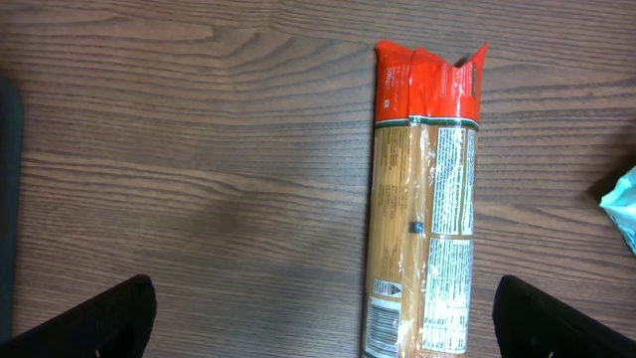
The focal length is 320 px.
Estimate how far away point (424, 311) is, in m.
0.228
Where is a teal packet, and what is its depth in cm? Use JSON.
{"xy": [619, 200], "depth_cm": 25.7}
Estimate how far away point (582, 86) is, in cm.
27.1
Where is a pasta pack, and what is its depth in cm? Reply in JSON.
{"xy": [429, 89], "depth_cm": 23.3}
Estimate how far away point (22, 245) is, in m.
0.274
